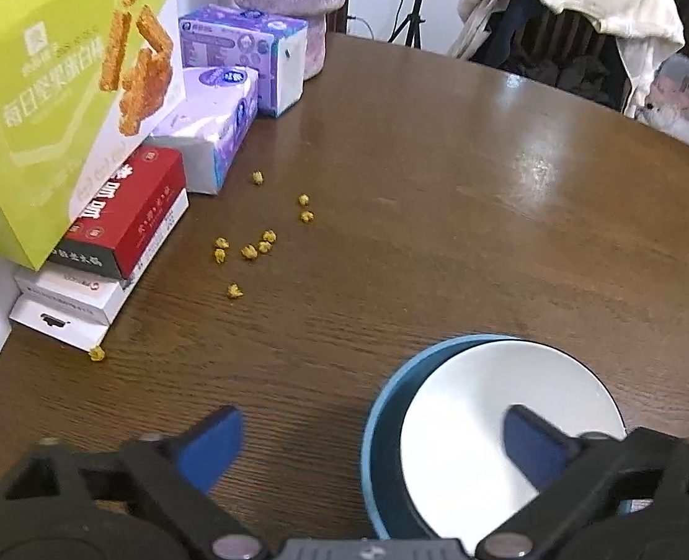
The camera is separated from the spot at pixel (219, 497) by 10 in.
Depth comparison of the spot at pixel (206, 348) and the spot at pixel (14, 113): the farther is the spot at pixel (206, 348).
With the spot at pixel (533, 318) set to zero depth, the spot at pixel (289, 181) sits at 3 in.
